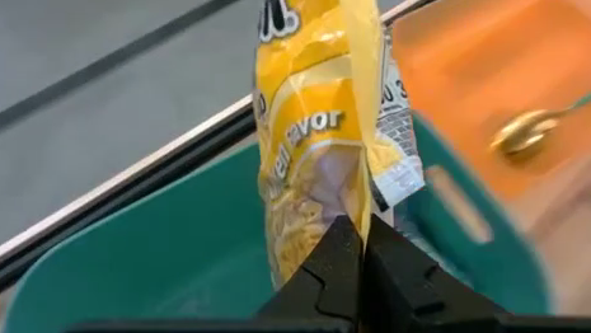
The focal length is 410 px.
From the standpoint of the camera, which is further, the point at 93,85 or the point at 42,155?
the point at 93,85

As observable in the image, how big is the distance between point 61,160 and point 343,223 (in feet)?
5.094

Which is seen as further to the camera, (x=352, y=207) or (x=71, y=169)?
(x=71, y=169)

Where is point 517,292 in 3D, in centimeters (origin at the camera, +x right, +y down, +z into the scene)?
(13.0, 7.4, 23.5)

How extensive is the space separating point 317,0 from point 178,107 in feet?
4.742

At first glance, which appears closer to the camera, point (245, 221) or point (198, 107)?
point (245, 221)

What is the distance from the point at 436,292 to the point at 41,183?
1.588 meters

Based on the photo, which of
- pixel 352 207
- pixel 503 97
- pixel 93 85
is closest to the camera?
pixel 352 207

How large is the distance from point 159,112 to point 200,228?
4.146 feet

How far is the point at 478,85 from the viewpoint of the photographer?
1.346 ft

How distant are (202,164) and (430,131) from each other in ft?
0.741

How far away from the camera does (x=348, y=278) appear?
7.0 cm

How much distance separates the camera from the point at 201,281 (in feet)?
1.122

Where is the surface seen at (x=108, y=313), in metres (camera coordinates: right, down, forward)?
(-0.132, 0.104, 0.298)

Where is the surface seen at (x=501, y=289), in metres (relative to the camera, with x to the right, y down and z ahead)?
(0.129, 0.077, 0.251)

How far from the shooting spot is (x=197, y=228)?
299mm

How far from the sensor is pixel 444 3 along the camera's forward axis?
15.30 inches

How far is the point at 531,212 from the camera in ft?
1.141

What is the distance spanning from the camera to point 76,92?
1.563 meters

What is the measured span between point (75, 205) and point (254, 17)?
4.594ft

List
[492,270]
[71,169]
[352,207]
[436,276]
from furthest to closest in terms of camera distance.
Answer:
[71,169]
[492,270]
[352,207]
[436,276]

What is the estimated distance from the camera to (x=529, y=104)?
0.395 meters

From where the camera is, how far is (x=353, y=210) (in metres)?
0.097
